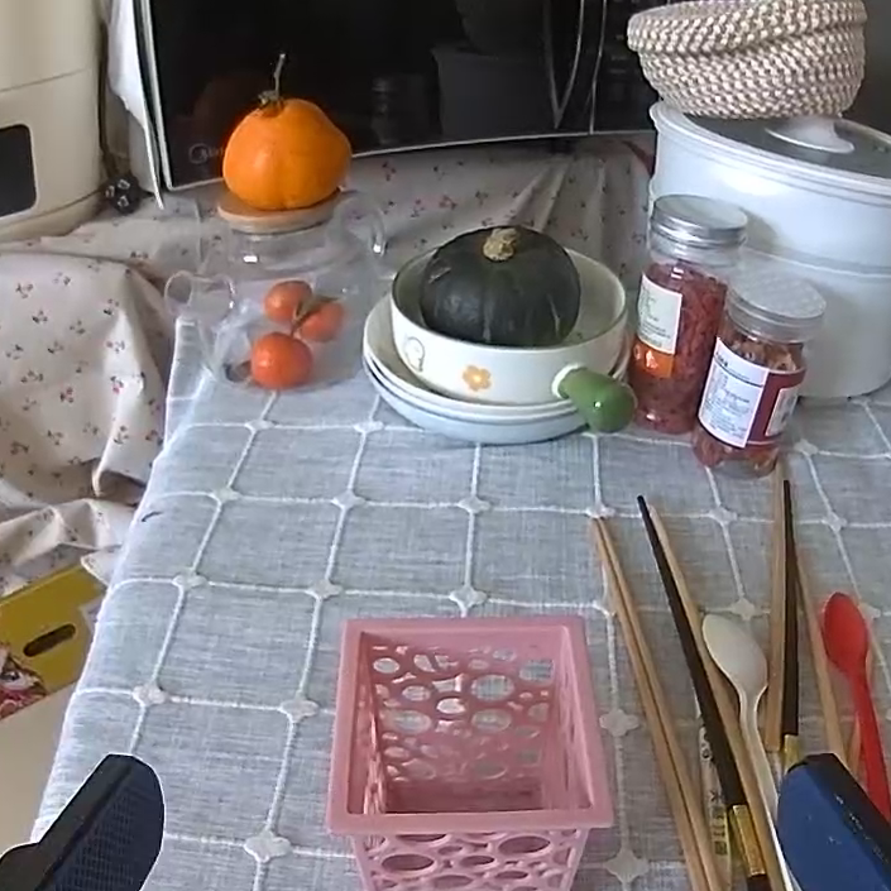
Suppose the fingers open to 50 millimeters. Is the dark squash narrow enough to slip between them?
No.
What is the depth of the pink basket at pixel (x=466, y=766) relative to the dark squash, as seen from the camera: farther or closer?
closer
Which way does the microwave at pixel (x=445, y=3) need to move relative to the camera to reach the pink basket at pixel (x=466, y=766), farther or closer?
closer
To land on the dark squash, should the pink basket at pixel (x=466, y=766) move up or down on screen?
up
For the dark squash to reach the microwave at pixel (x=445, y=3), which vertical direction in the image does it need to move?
up
